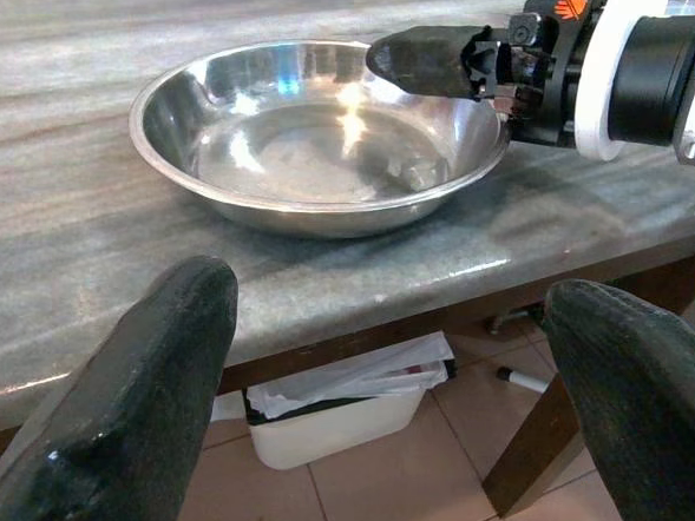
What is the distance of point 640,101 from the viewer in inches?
6.18

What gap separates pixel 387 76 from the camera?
228 mm

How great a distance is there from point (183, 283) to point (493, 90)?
0.16 metres

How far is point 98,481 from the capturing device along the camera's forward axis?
0.06 meters

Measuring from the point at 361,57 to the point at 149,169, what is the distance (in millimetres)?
125

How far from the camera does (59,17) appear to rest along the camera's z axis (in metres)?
0.33

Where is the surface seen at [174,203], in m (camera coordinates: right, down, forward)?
(-0.069, -0.023, 0.194)

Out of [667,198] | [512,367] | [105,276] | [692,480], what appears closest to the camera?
[692,480]

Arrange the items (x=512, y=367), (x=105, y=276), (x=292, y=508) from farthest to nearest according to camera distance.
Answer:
1. (x=512, y=367)
2. (x=292, y=508)
3. (x=105, y=276)

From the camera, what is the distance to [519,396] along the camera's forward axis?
969 mm

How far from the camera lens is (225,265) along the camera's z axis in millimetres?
95

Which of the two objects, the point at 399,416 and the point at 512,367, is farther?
the point at 512,367

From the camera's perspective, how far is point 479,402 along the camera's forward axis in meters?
0.95

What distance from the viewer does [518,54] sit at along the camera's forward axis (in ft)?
0.58

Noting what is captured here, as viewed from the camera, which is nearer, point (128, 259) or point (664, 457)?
point (664, 457)

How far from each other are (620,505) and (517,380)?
0.98 meters

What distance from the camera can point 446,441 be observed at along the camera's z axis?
35.18 inches

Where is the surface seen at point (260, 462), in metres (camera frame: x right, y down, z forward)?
(-0.152, 0.354, 0.848)

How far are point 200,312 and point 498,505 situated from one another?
87.3 cm

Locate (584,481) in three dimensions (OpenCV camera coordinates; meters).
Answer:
(0.425, 0.397, 0.850)

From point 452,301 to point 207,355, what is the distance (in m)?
0.11

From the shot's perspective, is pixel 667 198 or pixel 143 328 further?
pixel 667 198

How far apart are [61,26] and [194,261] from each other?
12.63 inches
